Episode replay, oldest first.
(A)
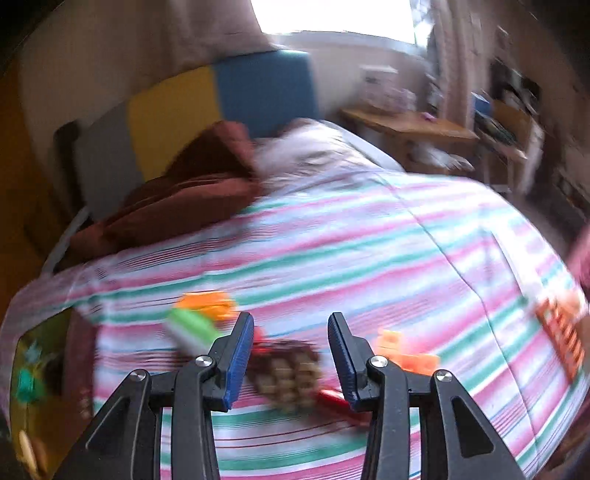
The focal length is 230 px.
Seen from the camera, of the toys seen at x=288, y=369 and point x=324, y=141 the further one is point x=324, y=141.
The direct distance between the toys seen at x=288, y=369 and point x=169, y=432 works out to 5.9 inches.
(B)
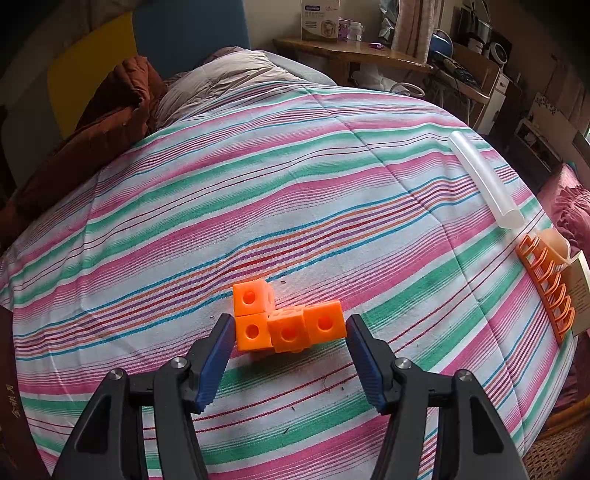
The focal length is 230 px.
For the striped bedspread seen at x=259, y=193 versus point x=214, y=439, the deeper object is the striped bedspread seen at x=259, y=193.
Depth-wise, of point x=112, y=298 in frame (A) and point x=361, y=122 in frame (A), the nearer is point x=112, y=298 in frame (A).
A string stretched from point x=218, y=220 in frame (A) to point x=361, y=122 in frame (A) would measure 30.5 inches.
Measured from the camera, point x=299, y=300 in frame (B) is 5.7 inches away.
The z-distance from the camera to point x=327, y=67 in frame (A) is 33.3 inches.
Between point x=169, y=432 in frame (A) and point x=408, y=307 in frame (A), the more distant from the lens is point x=408, y=307 in frame (A).
